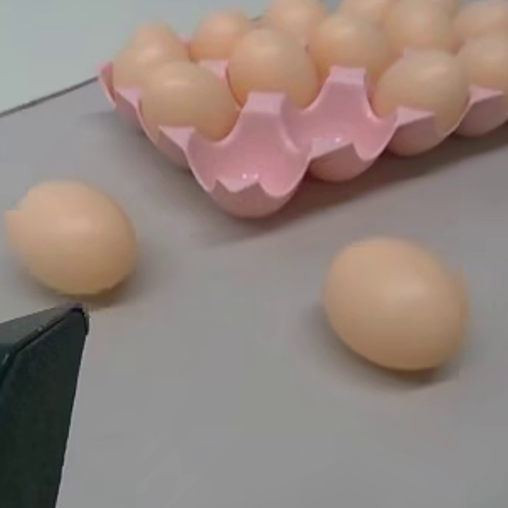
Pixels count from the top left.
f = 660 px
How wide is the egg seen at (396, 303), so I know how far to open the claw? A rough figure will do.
about 5cm
